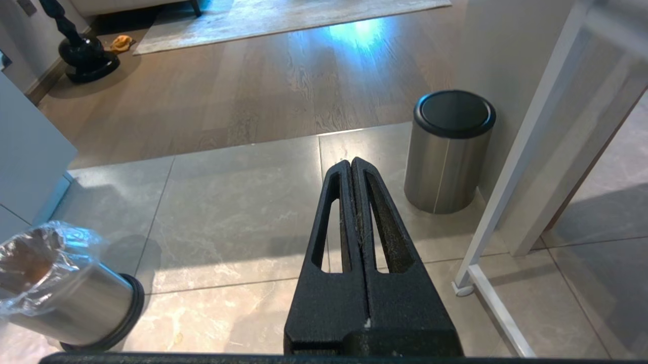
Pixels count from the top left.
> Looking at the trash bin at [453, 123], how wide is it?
~197 millimetres
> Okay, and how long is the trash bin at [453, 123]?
~363 millimetres
